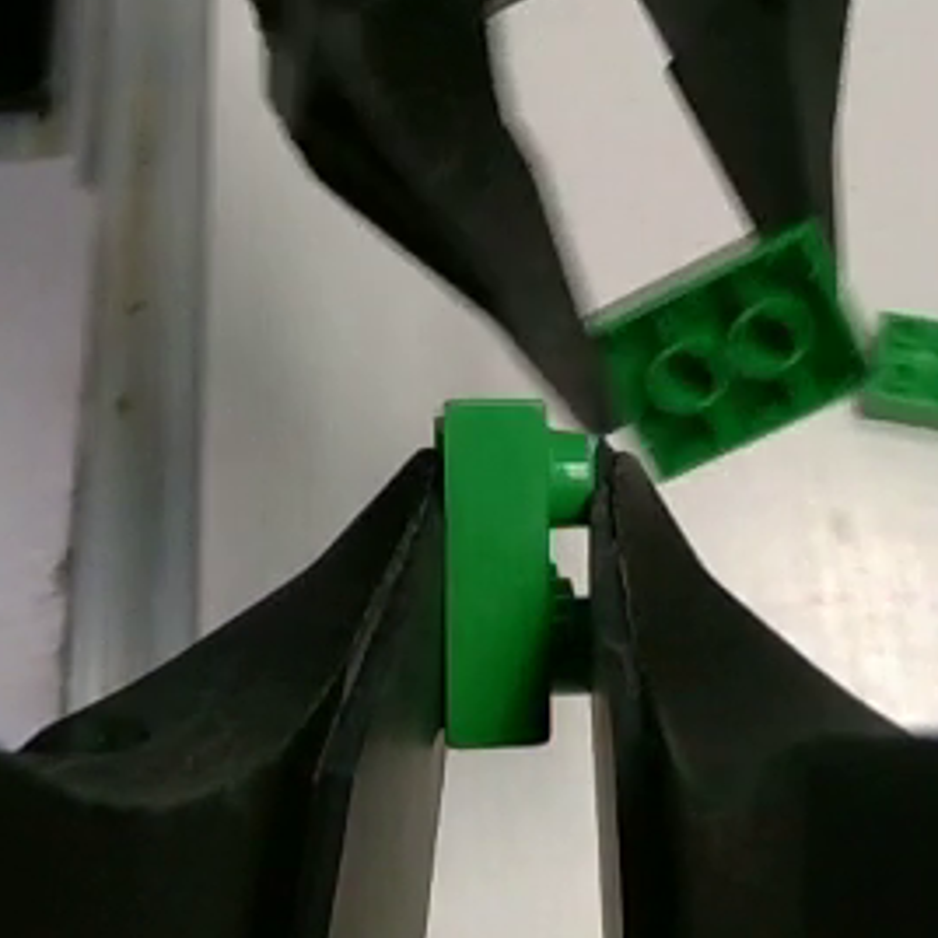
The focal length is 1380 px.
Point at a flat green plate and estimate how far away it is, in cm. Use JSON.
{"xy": [505, 589], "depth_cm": 12.4}
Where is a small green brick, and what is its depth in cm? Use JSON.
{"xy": [918, 365], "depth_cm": 45.4}
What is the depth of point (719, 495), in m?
0.455
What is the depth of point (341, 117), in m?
0.225
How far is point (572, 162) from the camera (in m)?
0.507
